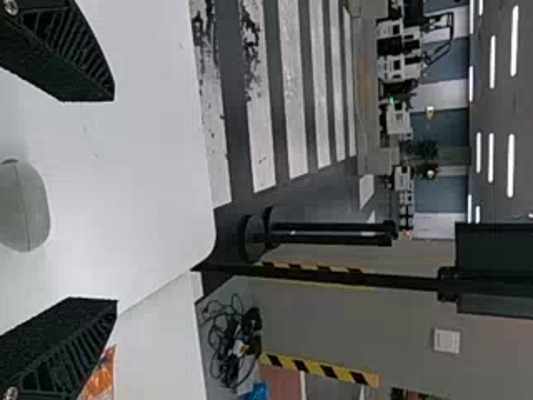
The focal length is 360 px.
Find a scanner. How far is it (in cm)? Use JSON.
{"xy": [20, 207], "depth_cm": 23.7}
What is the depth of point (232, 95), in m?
2.223
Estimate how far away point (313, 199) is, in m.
3.861
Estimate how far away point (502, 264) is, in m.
1.219
